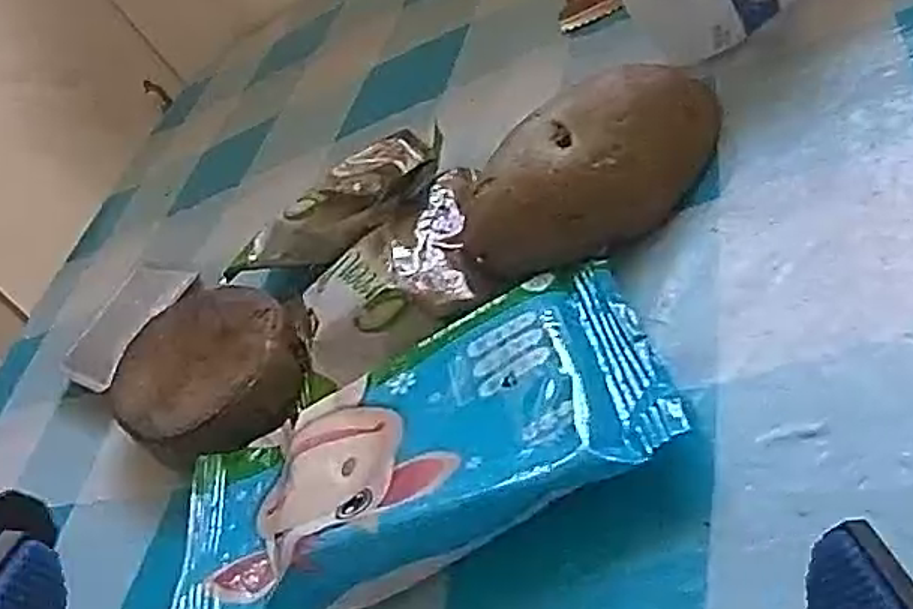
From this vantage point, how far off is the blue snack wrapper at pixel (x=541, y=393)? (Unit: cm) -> ~18.7 centimetres
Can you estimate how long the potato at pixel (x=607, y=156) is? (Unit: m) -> ~0.075 metres
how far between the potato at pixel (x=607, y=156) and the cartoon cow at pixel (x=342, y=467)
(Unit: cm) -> ~9.7 centimetres
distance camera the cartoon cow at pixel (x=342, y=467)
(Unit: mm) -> ~206 millimetres
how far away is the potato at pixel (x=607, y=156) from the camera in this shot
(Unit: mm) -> ~222 millimetres
